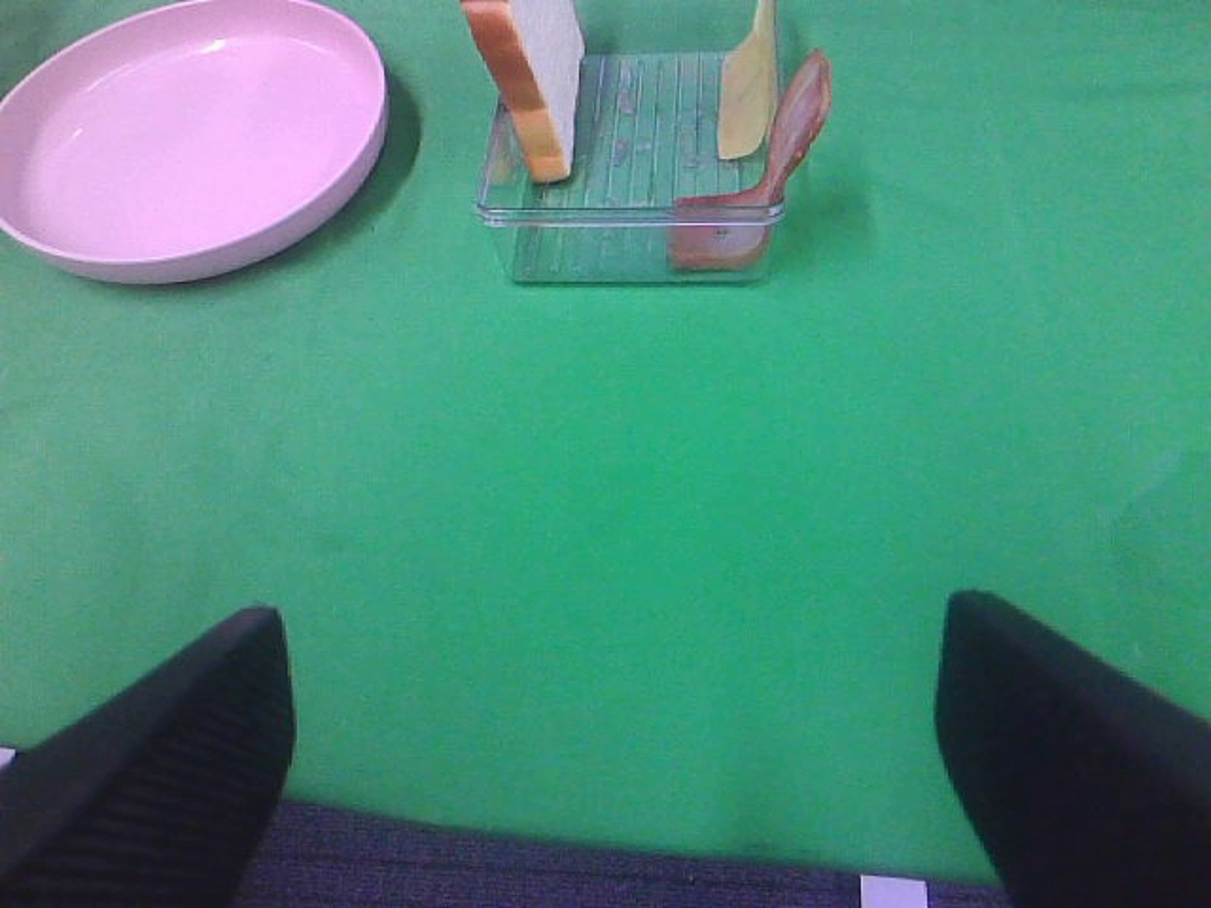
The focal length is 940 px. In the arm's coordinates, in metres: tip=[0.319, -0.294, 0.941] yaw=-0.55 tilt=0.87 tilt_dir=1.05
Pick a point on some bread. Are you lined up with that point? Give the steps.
Bread: at (526, 38)
Spot straight below the gripper: (617, 833)
Error right in the picture ≈ -0.035 m
Error up in the picture ≈ 0.317 m
Picture right, in the arm's axes = (cos(yaw), sin(yaw)) = (cos(-0.55), sin(-0.55)) = (0.853, -0.523)
Picture up, in the arm's axes = (-sin(yaw), cos(yaw)) = (0.523, 0.853)
Move = error right × picture right + error up × picture up = -0.035 × (0.853, -0.523) + 0.317 × (0.523, 0.853) = (0.136, 0.289) m
Target = tip + move = (0.319, -0.294) + (0.136, 0.289) = (0.455, -0.005) m
Distance to move = √(0.136² + 0.289²) = 0.319 m
Lined up (within 0.02 m)? 0.319 ≥ 0.02, so no
